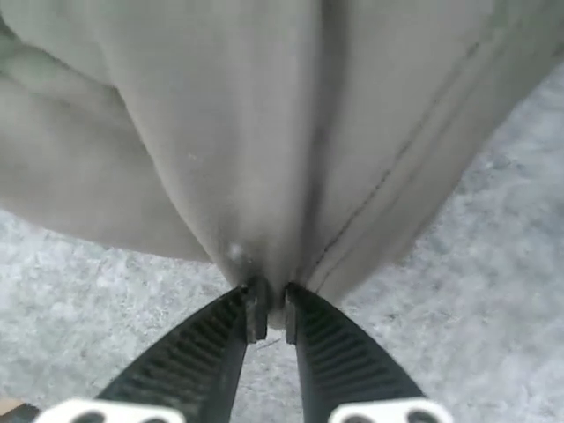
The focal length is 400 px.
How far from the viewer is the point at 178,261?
135 mm

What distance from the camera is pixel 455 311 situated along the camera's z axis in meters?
0.15

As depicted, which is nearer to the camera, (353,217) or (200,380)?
(200,380)

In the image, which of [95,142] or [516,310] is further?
[516,310]

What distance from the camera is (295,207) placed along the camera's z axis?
0.12 meters

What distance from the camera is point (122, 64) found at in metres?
0.11

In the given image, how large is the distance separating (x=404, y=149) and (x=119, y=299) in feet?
0.37

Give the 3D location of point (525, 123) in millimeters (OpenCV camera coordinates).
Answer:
(73, -27, 124)

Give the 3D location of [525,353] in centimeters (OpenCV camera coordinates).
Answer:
(9.4, 5.7, 16.0)

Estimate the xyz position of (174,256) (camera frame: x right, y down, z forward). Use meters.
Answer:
(-0.039, 0.015, 0.134)

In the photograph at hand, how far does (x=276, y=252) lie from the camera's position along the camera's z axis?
12.8 cm

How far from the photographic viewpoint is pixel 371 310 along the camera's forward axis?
0.15m

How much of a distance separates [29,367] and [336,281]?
0.411ft

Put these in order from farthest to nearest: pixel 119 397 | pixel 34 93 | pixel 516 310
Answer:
pixel 516 310, pixel 34 93, pixel 119 397

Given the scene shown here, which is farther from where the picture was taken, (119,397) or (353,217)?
(353,217)

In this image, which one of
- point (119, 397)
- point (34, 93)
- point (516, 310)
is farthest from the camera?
point (516, 310)

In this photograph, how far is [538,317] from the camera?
15.3cm

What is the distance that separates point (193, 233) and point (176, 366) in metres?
0.05

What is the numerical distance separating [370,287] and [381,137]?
0.06 m

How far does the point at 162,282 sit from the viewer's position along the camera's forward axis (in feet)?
0.47

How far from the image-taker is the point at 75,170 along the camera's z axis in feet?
0.39

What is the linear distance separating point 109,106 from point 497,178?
0.12 metres

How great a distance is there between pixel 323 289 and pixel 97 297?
0.08 metres
